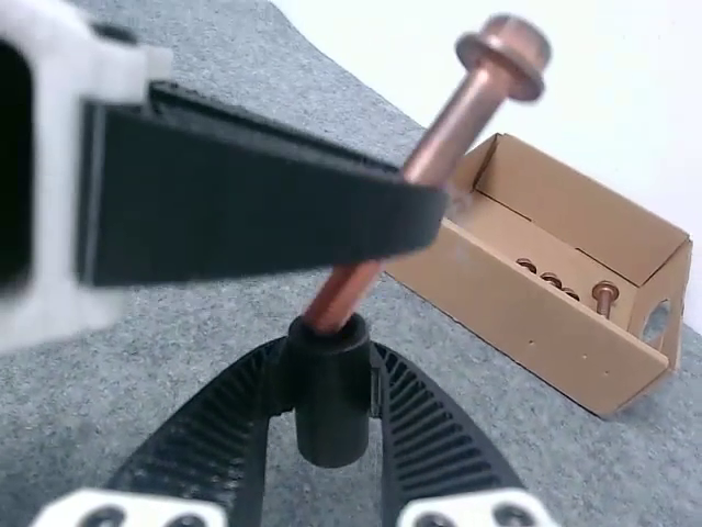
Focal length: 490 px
Query: distance from camera to the black sleeve at column 329, row 384? Answer in mm.
Result: roughly 117 mm
Query: I want to know how far the cardboard box at column 528, row 317 is from the camera. Answer in mm.
Result: roughly 327 mm
Query: Which sits further from the lens, point column 602, row 93 or the bolt at column 461, row 110?
Result: point column 602, row 93
Query: From the camera, how far is point column 91, row 422? Answer in mm.
Result: roughly 244 mm
Query: I want to know how far point column 478, row 203 is from the camera. Answer in mm.
Result: roughly 485 mm
